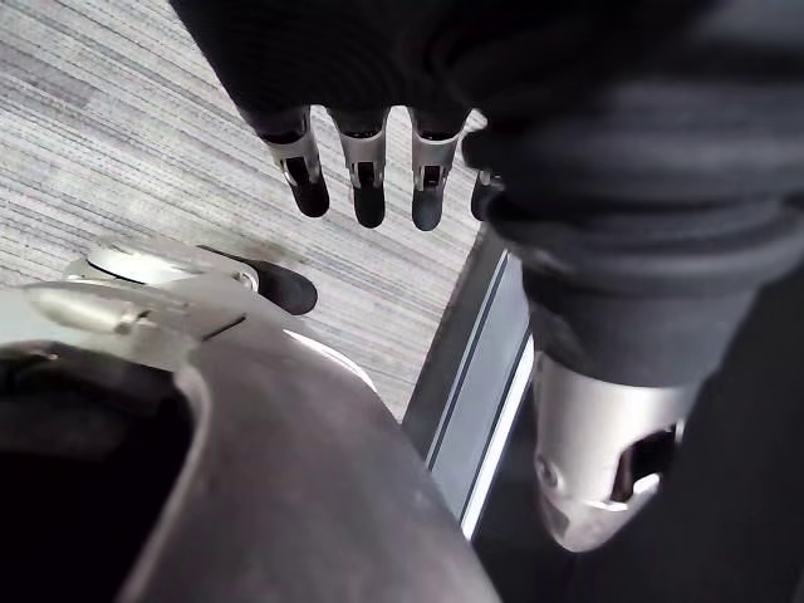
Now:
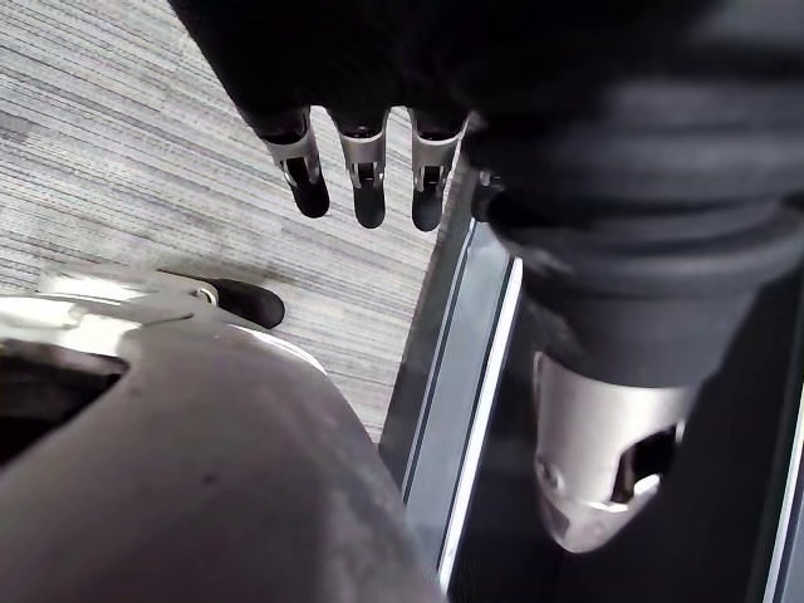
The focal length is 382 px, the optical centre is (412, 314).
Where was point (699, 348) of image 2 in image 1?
on the gripper
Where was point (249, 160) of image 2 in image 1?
hidden
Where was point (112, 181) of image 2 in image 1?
[165, 154]
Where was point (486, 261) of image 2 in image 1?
hidden
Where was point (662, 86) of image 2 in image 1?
on the gripper
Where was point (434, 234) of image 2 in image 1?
[471, 236]
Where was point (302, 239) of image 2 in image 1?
[341, 228]
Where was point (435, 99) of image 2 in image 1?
on the gripper
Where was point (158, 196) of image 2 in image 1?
[208, 173]
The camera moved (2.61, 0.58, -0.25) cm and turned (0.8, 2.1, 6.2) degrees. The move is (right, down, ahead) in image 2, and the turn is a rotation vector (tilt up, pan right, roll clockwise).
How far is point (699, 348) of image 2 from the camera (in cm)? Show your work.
In image 1: it moves with the camera, so can't triangulate
Estimated depth ≈ 6.7 cm
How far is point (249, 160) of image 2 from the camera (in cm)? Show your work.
In image 1: hidden, so can't triangulate
Estimated depth ≈ 56.6 cm
